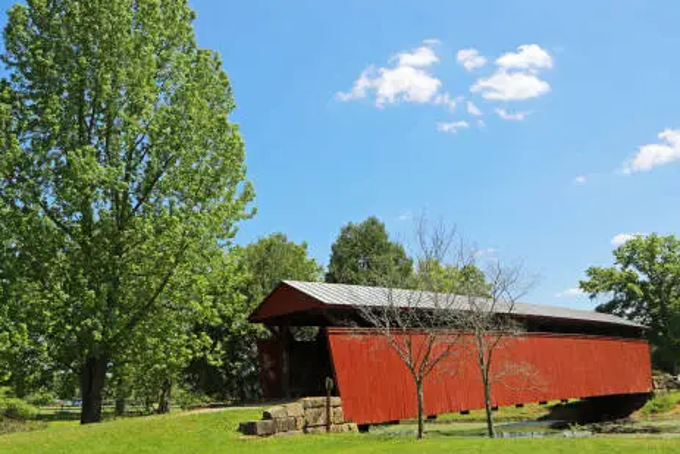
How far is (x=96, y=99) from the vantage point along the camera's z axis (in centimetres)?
2004

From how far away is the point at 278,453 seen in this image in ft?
44.0

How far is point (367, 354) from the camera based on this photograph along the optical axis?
18.3 meters

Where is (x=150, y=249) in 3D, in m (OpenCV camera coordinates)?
(-6.34, 0.74, 20.34)

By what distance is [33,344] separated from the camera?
1857 centimetres

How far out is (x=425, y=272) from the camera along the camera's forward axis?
2121 centimetres

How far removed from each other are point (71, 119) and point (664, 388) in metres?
37.1

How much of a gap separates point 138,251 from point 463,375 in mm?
11919

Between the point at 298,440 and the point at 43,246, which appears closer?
the point at 298,440

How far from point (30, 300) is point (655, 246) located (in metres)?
50.3

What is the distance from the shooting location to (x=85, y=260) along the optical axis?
19801mm

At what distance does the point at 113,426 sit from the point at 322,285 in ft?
25.5

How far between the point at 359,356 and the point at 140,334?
7.52 metres

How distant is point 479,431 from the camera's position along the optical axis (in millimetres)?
28374

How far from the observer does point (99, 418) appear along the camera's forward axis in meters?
20.5

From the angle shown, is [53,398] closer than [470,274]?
Yes

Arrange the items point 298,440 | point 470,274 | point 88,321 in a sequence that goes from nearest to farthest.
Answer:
point 298,440
point 88,321
point 470,274

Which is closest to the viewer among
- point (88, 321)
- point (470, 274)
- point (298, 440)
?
point (298, 440)

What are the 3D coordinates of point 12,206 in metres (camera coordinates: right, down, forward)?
(-10.36, -0.65, 19.00)

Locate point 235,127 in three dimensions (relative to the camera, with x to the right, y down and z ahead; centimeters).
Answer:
(-379, -362, 2219)

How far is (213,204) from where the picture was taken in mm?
21439

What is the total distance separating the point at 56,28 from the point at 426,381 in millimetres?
16863

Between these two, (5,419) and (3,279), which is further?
(5,419)
